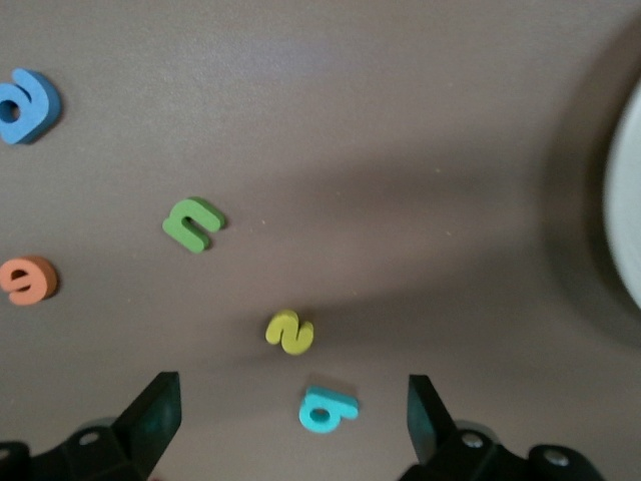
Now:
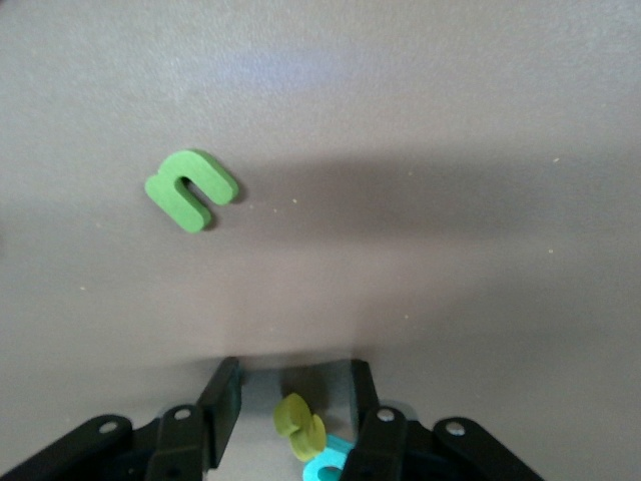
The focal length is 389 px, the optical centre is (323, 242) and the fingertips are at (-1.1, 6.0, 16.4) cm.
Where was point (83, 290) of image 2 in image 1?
[129, 301]
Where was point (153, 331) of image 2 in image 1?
[180, 323]
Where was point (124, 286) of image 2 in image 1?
[157, 295]
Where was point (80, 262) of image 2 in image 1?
[125, 282]
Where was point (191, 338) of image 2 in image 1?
[207, 324]
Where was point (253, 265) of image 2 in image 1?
[242, 269]
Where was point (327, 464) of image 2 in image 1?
[315, 407]
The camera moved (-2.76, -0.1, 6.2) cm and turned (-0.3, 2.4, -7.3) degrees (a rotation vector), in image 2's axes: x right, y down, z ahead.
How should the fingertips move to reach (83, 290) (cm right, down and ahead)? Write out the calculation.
In image 1: (129, 301)
Lens distortion: small
With the camera's turn undone = (129, 301) rotated by (0.3, -2.4, 7.3) degrees = (102, 274)
Disparity in x = 102 - 83 = 19 px
Pixels from centre = 102 - 323 = -221 px
Depth = (focal length * move right - pixels from centre * move ahead) / disparity = (389 * (-2.76) - (-221) * 6.2) / 19 = (-1073.64 - (-1370.2)) / 19 = 296.56 / 19 = 15.6 cm
Right of the camera = (x - centre x) * depth / focal length = (83 - 323) * 15.6 / 389 = -9.6 cm
Down from the camera = (y - centre y) * depth / focal length = (290 - 242) * 15.6 / 389 = 1.9 cm
Offset = (right, down, depth) - fingertips = (-9.6, 1.9, 15.6) - (-1.1, 6.0, 16.4) = (-8.5, -4.1, -0.8) cm
Between the fingers? no
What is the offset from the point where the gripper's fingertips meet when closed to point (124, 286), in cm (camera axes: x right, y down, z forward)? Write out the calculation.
In image 1: (157, 295)
Lens distortion: small
With the camera's turn undone = (157, 295) rotated by (0.3, -2.4, 7.3) degrees = (132, 271)
Disparity in y = 271 - 286 = -15 px
Pixels from centre = 271 - 242 = 29 px
Depth = (focal length * move down - pixels from centre * move ahead) / disparity = (389 * (-0.1) - 29 * 6.2) / (-15) = (-38.9 - 179.8) / (-15) = -218.7 / (-15) = 14.6 cm
Right of the camera = (x - centre x) * depth / focal length = (124 - 323) * 14.6 / 389 = -7.5 cm
Down from the camera = (y - centre y) * depth / focal length = (286 - 242) * 14.6 / 389 = 1.7 cm
Offset = (right, down, depth) - fingertips = (-7.5, 1.7, 14.6) - (-1.1, 6.0, 16.4) = (-6.4, -4.3, -1.8) cm
Between the fingers? no
